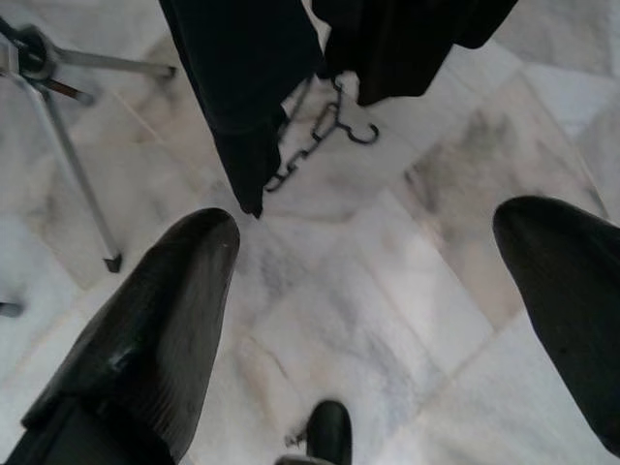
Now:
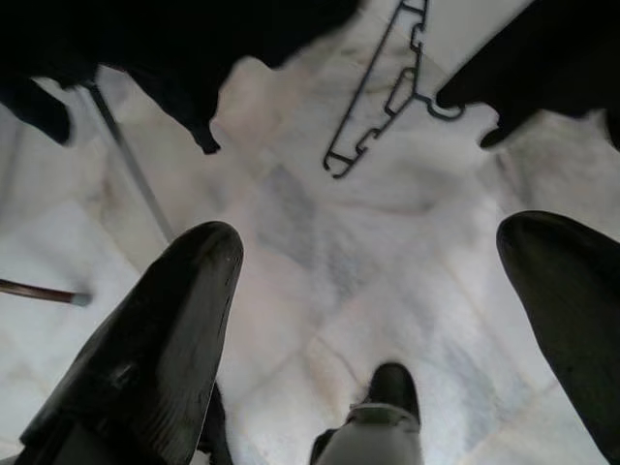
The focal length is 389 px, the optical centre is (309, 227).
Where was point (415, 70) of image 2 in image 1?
[337, 104]
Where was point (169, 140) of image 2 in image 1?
[117, 160]
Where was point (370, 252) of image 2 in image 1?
[299, 256]
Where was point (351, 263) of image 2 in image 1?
[281, 266]
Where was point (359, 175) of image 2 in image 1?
[290, 190]
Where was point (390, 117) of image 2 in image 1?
[317, 141]
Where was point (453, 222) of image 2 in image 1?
[371, 228]
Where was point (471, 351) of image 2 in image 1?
[389, 341]
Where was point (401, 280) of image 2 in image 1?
[327, 280]
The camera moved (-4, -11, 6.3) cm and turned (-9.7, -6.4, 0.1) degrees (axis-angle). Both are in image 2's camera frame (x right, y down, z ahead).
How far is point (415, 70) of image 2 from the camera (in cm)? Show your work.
Match in image 1: (337, 104)
Lens distortion: small
With the camera's turn undone = (337, 104) rotated by (9.7, 6.4, -0.1) degrees = (385, 24)
Shift in y = 24 − 70 = -46 px
Pixels from centre = 24 − 227 = -203 px
Depth = (focal length × move down − pixels from centre × move ahead) / shift = (389 × (-11) − (-203) × 6.3) / (-46) = (-4279 − (-1278.9)) / (-46) = -3000.1 / (-46) = 65.2 cm
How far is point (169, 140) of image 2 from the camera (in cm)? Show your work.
Match in image 1: (117, 160)
Lens distortion: small
With the camera's turn undone = (117, 160) rotated by (9.7, 6.4, -0.1) degrees = (161, 95)
Shift in y = 95 − 140 = -45 px
Pixels from centre = 95 − 227 = -132 px
Depth = (focal length × move down − pixels from centre × move ahead) / shift = (389 × (-11) − (-132) × 6.3) / (-45) = (-4279 − (-831.6)) / (-45) = -3447.4 / (-45) = 76.6 cm
